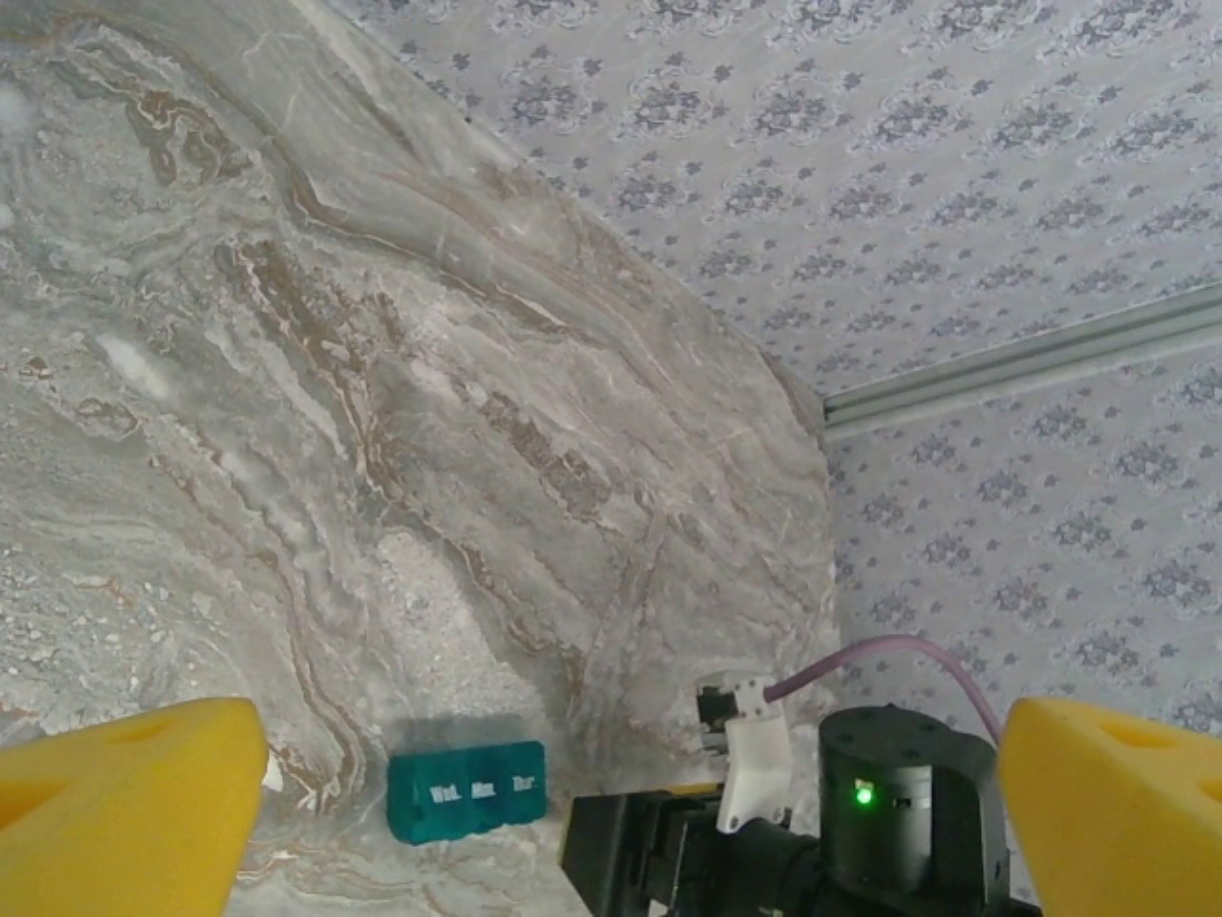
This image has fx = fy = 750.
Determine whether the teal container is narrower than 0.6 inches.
no
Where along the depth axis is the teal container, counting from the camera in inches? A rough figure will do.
14 inches
